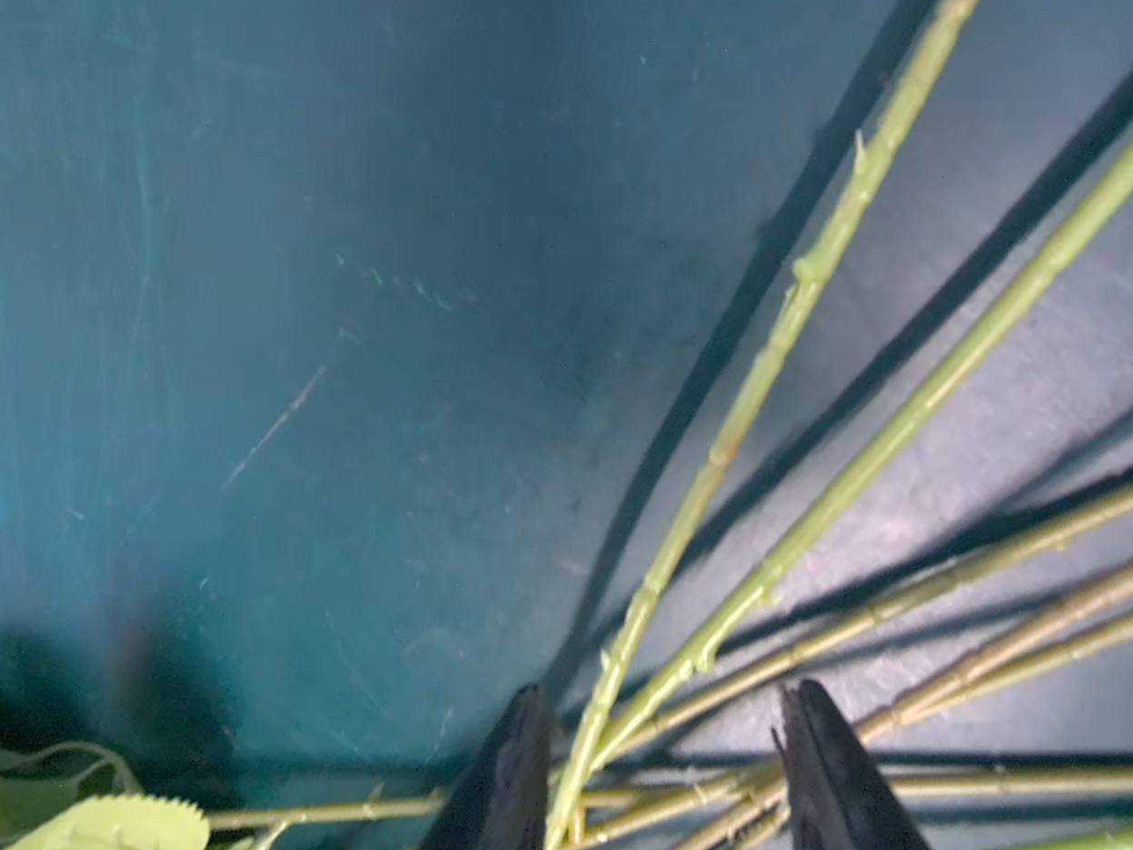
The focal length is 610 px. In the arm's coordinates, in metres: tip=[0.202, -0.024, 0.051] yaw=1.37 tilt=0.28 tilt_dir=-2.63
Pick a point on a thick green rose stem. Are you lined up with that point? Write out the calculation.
Thick green rose stem: at (877, 151)
Spot straight below the gripper: (714, 574)
Error right in the picture ≈ 0.027 m
Error up in the picture ≈ 0.083 m
Picture right, in the arm's axes = (cos(yaw), sin(yaw)) = (cos(1.37), sin(1.37)) = (0.199, 0.980)
Picture up, in the arm's axes = (-sin(yaw), cos(yaw)) = (-0.980, 0.199)
Move = error right * picture right + error up * picture up = 0.027 * (0.199, 0.980) + 0.083 * (-0.980, 0.199) = (-0.076, 0.043) m
Target = tip + move = (0.202, -0.024) + (-0.076, 0.043) = (0.126, 0.019) m
Distance to move = sqrt((-0.076)^2 + 0.043^2) = 0.087 m
Lined up (within 0.02 m)? 0.087 >= 0.02, so no
